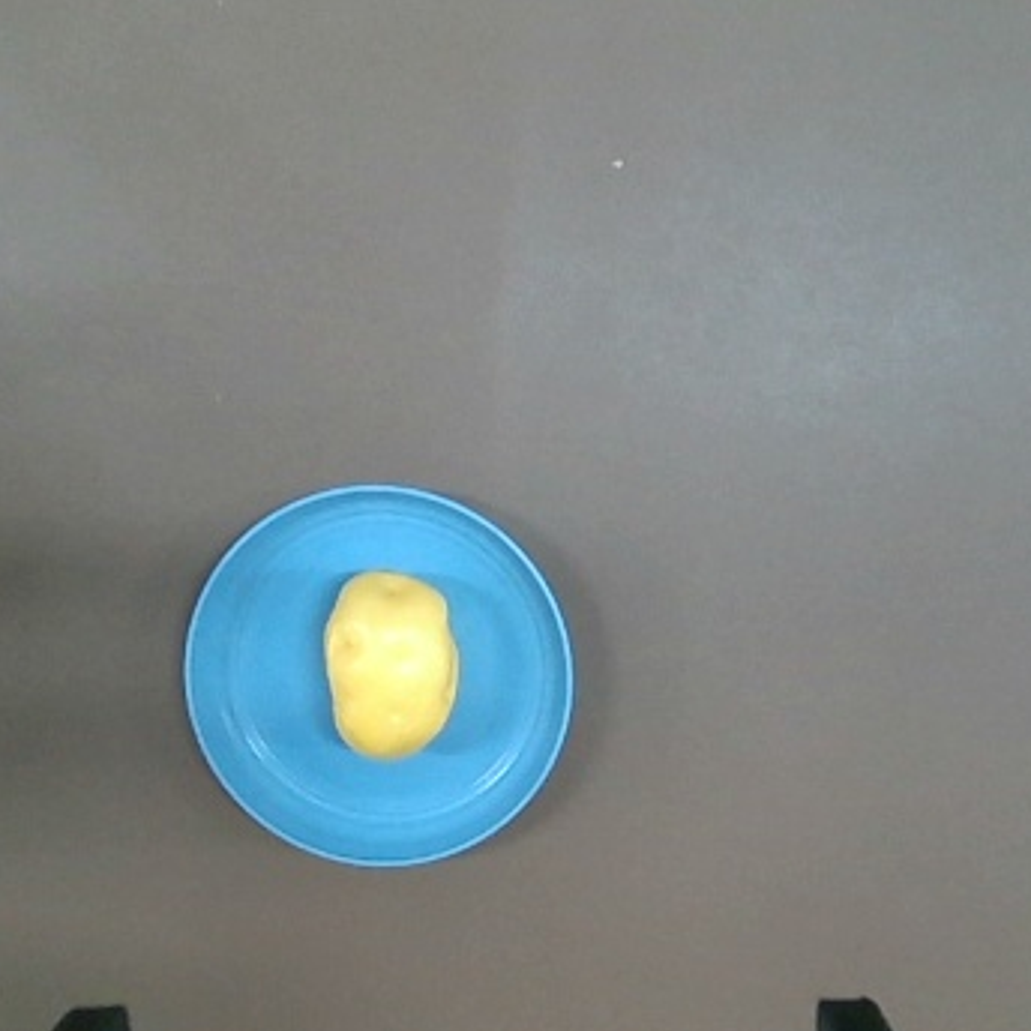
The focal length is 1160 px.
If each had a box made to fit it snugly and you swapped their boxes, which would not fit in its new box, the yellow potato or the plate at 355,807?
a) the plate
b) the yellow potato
a
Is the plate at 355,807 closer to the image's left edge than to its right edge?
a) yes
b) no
a
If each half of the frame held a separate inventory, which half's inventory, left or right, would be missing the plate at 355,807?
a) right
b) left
a
